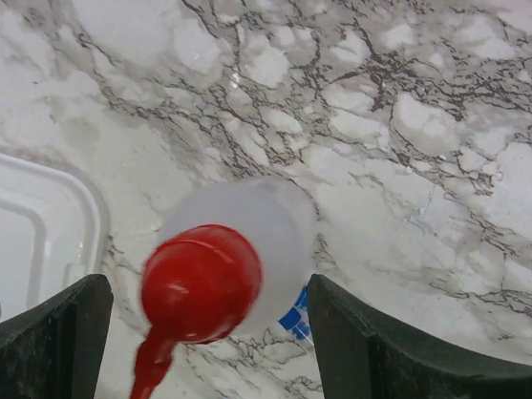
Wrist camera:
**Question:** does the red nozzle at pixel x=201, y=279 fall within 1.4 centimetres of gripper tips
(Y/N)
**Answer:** N

